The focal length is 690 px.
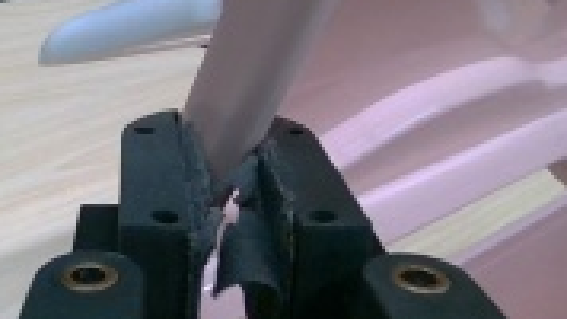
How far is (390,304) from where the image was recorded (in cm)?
7.2

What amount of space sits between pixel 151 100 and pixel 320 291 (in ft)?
1.187

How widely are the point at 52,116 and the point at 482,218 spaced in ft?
0.850

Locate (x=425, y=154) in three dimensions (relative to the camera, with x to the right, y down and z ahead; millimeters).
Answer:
(39, -2, 210)

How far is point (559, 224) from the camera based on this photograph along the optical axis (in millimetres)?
247

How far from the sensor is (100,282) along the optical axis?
0.070 meters

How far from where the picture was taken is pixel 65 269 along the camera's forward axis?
2.76 inches

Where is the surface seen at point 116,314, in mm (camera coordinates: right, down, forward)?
(-16, 15, 65)

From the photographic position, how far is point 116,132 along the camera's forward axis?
39.7 cm

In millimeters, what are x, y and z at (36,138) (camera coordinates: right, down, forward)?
(-139, -11, 373)

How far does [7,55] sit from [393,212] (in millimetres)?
311

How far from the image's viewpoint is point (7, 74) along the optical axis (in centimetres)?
40.8

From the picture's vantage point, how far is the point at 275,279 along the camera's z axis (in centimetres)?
8.6

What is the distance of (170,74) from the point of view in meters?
0.455

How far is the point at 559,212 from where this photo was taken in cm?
23.9
